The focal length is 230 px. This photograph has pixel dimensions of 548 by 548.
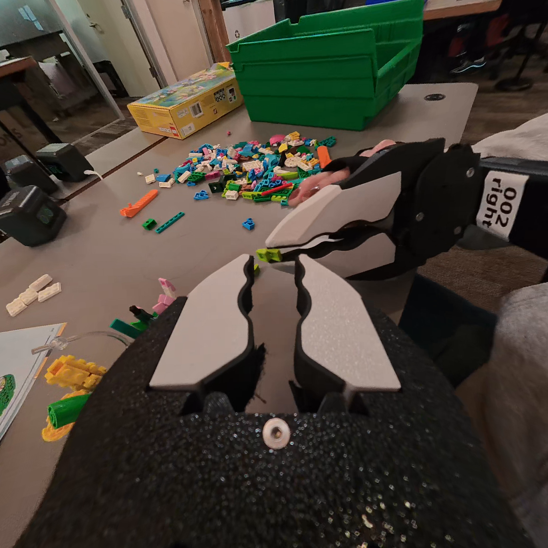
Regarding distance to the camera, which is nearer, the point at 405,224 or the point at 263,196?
the point at 405,224

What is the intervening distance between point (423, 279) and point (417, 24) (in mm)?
459

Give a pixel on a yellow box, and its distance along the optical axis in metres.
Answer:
[183,109], 0.502 metres

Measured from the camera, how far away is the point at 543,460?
13.3 cm

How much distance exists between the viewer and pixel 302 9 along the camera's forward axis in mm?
1469

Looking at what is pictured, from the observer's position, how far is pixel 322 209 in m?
0.137

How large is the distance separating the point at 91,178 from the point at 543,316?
69.7cm

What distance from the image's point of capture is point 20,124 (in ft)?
8.885

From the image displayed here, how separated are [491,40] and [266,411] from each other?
363.4cm

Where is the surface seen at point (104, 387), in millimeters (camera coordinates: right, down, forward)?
(-46, 30, 62)

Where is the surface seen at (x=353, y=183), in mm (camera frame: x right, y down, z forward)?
(47, -54, 136)

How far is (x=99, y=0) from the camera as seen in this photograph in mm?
3121

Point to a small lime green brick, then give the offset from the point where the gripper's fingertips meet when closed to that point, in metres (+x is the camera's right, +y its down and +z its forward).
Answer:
(268, 255), offset (-0.004, -0.002, 0.007)

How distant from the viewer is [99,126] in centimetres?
329.0

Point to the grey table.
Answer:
[118,261]

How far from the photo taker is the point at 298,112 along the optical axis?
44.6cm

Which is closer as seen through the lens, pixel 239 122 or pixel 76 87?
pixel 239 122

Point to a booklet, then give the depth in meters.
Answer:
(17, 370), 0.224 meters

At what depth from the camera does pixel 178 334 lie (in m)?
0.077

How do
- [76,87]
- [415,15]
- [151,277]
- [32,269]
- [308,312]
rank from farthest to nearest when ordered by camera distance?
[76,87] → [415,15] → [32,269] → [151,277] → [308,312]

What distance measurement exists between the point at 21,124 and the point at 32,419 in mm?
4223
